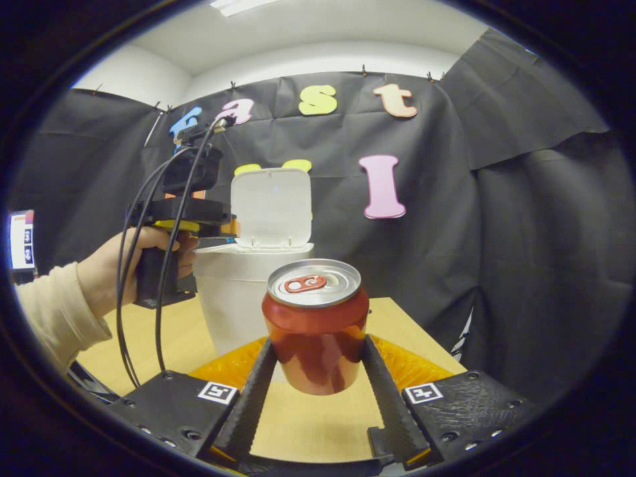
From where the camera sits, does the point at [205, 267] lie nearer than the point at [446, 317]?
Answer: Yes.
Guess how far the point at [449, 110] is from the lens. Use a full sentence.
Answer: The camera is separated from the point at [449, 110] by 68.6 cm.
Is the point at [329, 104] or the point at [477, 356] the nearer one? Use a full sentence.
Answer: Weighing the point at [329, 104] against the point at [477, 356] for camera distance, the nearer is the point at [477, 356].
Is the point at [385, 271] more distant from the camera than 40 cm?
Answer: Yes.
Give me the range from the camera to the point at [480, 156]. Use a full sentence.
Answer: The point at [480, 156] lies at roughly 60.6 cm from the camera.
